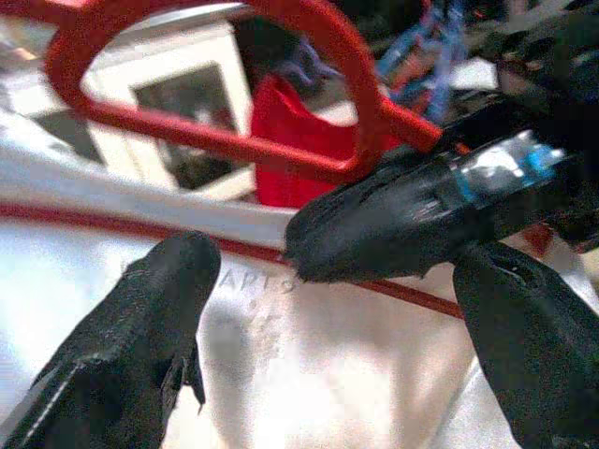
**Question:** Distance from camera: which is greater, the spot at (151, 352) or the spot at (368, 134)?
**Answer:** It would be the spot at (368, 134).

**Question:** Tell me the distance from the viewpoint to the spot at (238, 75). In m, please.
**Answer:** I'd say 0.986 metres.

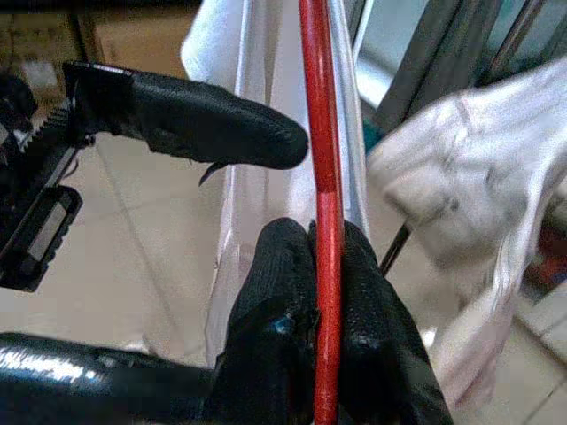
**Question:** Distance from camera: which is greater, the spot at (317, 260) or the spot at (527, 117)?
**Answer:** It would be the spot at (527, 117).

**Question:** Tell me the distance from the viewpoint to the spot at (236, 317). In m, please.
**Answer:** I'd say 0.064 metres.

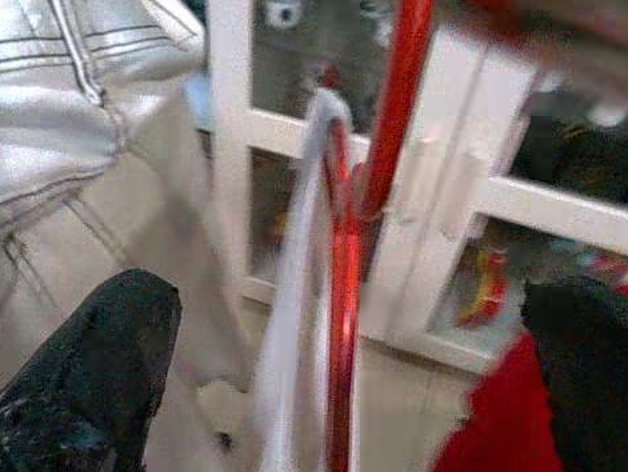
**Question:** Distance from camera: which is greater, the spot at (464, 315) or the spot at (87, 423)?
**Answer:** It would be the spot at (464, 315).

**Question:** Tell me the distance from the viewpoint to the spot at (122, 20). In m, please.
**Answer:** I'd say 0.239 metres.

